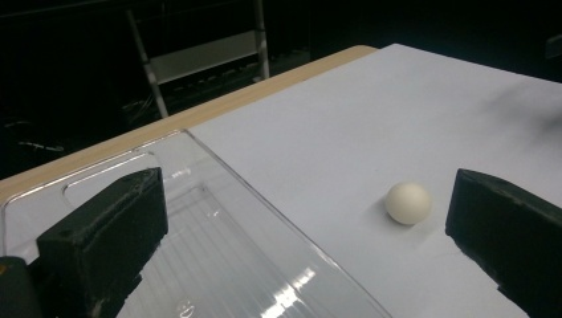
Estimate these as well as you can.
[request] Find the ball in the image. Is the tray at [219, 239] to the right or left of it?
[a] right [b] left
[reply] [b]
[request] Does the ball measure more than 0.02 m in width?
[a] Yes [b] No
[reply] [a]
